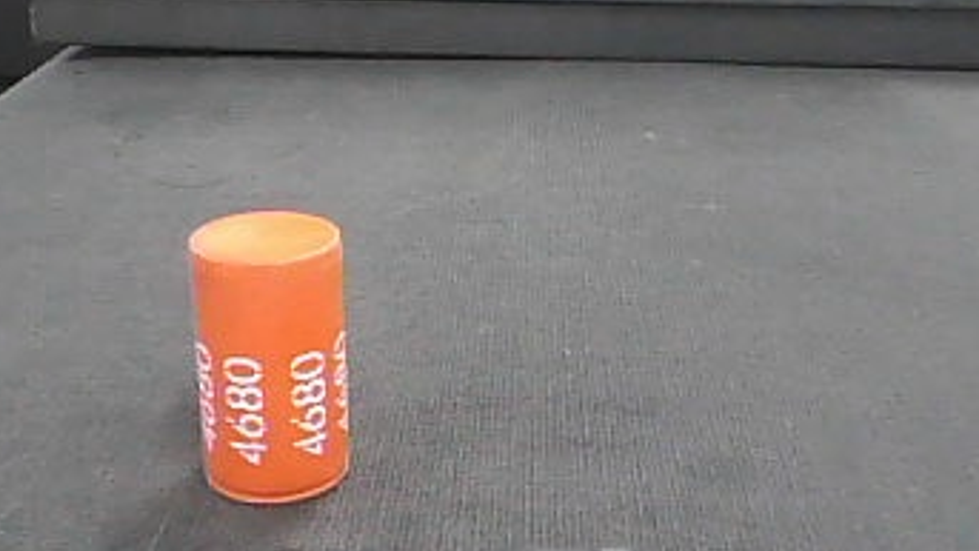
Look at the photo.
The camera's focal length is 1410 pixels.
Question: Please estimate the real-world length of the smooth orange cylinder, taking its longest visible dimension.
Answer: It's about 8.8 centimeters long.

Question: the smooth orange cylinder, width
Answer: 4.5 centimeters wide.

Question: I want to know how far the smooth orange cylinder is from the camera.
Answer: Maybe 39.7 centimeters.

